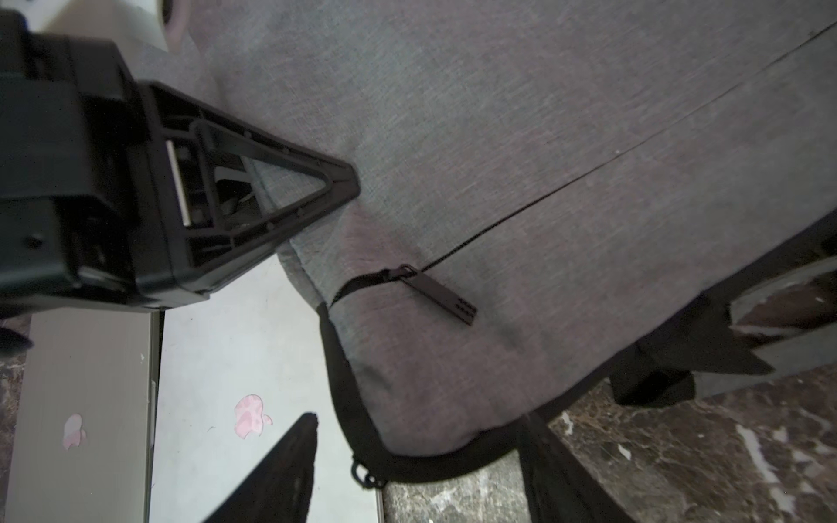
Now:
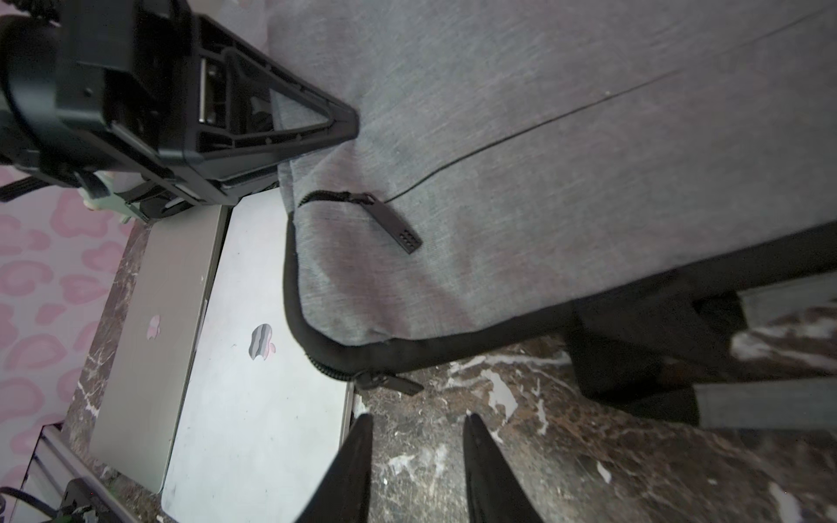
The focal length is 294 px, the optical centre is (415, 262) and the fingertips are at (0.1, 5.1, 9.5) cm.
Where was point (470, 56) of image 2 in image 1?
[481, 113]
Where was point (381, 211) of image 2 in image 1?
[426, 283]
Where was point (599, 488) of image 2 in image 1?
[624, 466]
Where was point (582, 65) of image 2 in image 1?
[591, 126]
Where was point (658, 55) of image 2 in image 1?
[642, 116]
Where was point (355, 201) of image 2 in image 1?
[396, 278]
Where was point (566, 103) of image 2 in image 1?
[587, 162]
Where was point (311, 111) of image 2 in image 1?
[302, 175]
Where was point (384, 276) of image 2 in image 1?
[448, 358]
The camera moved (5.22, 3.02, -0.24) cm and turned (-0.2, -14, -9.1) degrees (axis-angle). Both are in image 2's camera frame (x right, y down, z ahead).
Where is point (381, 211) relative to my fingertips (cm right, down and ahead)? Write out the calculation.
In image 1: (426, 283)
Lens distortion: small
Without the rotation = (426, 283) rotated by (0.2, 14, 9.1) degrees = (496, 290)
Disparity in x = 496 - 381 = 115 px
Pixels from centre = 496 - 415 = 81 px
Depth = (focal length * move right - pixels from centre * move ahead) / disparity = (294 * 5.22 - 81 * (-0.24)) / 115 = (1534.68 - (-19.44)) / 115 = 1554.12 / 115 = 13.5 cm
Right of the camera = (x - centre x) * depth / focal length = (381 - 415) * 13.5 / 294 = -1.6 cm
Down from the camera = (y - centre y) * depth / focal length = (211 - 262) * 13.5 / 294 = -2.3 cm
Offset = (right, down, depth) - fingertips = (-1.6, -2.3, 13.5) - (0.1, 5.1, 9.5) = (-1.7, -7.4, 4.0) cm
Between the fingers? no
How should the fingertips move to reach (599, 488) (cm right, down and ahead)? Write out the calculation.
In image 1: (624, 466)
Lens distortion: small
Without the rotation = (624, 466) rotated by (0.2, 14, 9.1) degrees = (709, 555)
Disparity in x = 709 - 599 = 110 px
Pixels from centre = 709 - 415 = 294 px
Depth = (focal length * move right - pixels from centre * move ahead) / disparity = (294 * 5.22 - 294 * (-0.24)) / 110 = (1534.68 - (-70.56)) / 110 = 1605.24 / 110 = 14.6 cm
Right of the camera: about 9.2 cm
Down from the camera: about 10.6 cm
Offset = (right, down, depth) - fingertips = (9.2, 10.6, 14.6) - (0.1, 5.1, 9.5) = (9.1, 5.5, 5.1) cm
Between the fingers? no
